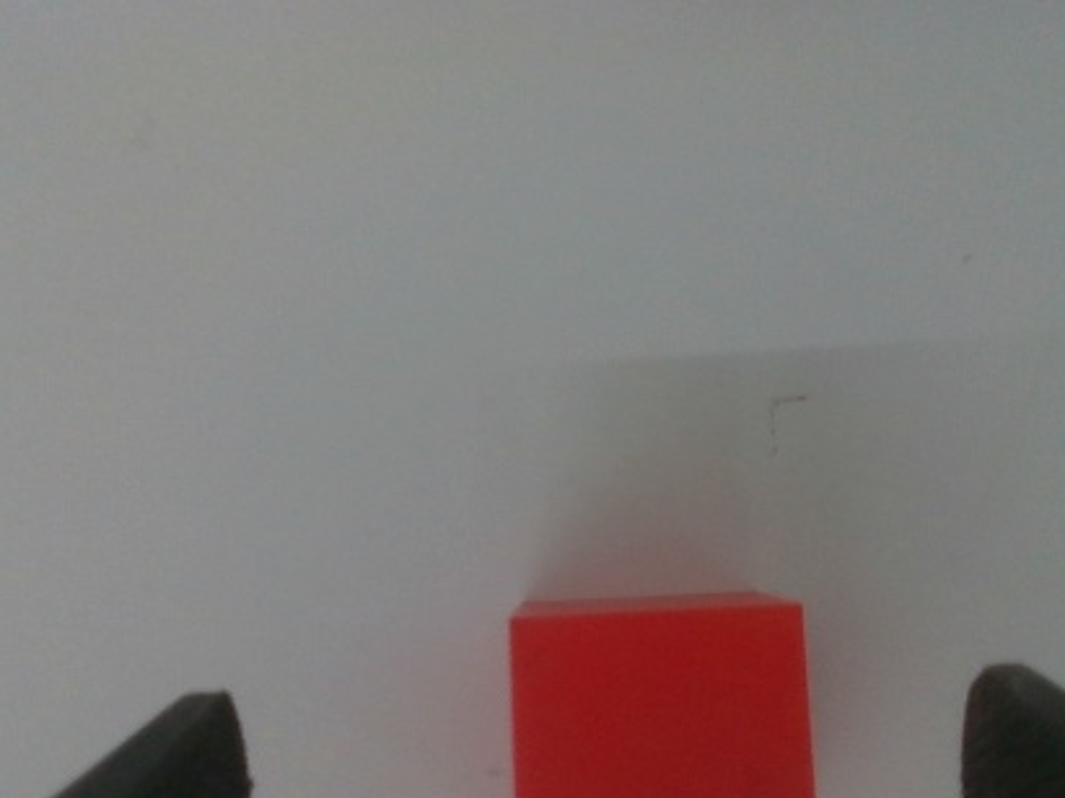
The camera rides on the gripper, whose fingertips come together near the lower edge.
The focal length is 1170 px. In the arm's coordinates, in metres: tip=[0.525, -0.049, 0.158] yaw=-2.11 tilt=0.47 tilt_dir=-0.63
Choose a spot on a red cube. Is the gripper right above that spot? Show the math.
Red cube: at (662, 760)
Spot straight below the gripper: (587, 704)
Offset right in the image ≈ 0.011 m
Offset up in the image ≈ -0.009 m
Image right, in the arm's axes = (cos(yaw), sin(yaw)) = (cos(-2.11), sin(-2.11)) = (-0.513, -0.858)
Image up, in the arm's axes = (-sin(yaw), cos(yaw)) = (0.858, -0.513)
Move = offset right * image right + offset up * image up = 0.011 * (-0.513, -0.858) + (-0.009) * (0.858, -0.513) = (-0.013, -0.005) m
Target = tip + move = (0.525, -0.049) + (-0.013, -0.005) = (0.512, -0.054) m
Length of the move = sqrt((-0.013)^2 + (-0.005)^2) = 0.014 m
Lined up (within 0.02 m)? 0.014 < 0.02, so yes
